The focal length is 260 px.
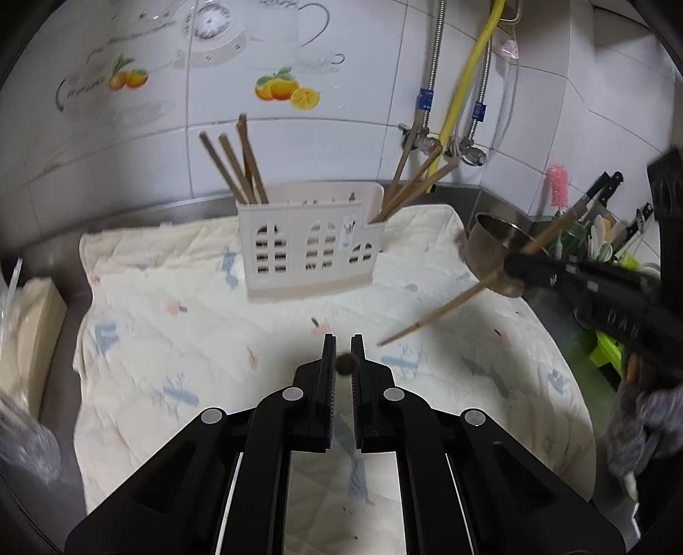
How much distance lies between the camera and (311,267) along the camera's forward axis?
34.1 centimetres

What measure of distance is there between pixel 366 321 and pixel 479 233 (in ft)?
0.89

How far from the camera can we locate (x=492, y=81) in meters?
0.41

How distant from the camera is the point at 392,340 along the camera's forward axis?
32.5 cm

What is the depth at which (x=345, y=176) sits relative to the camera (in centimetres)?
44.6

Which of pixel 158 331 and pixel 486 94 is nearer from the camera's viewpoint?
pixel 158 331

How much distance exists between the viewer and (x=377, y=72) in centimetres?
33.7

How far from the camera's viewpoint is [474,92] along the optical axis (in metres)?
0.40

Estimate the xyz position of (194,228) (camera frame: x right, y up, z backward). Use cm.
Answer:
(-21.7, 6.9, -33.4)

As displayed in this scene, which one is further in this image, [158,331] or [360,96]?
[360,96]

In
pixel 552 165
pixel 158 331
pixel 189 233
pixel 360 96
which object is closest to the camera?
pixel 158 331

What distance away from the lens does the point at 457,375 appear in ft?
0.95

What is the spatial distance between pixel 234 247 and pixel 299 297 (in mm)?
133

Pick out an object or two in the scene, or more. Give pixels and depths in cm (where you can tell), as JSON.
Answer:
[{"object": "green rack", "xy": [611, 346]}, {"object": "beige house-shaped utensil holder", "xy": [310, 243], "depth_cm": 31.7}, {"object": "quilted mat", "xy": [171, 325], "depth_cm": 28.7}, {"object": "wooden chopstick", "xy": [347, 363]}, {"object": "pink brush", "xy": [559, 184], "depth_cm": 40.5}]

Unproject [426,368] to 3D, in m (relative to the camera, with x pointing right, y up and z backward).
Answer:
(0.100, -0.113, -0.295)

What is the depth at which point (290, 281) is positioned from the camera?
0.34 metres

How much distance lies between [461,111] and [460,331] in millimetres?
427

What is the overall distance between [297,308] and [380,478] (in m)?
0.24
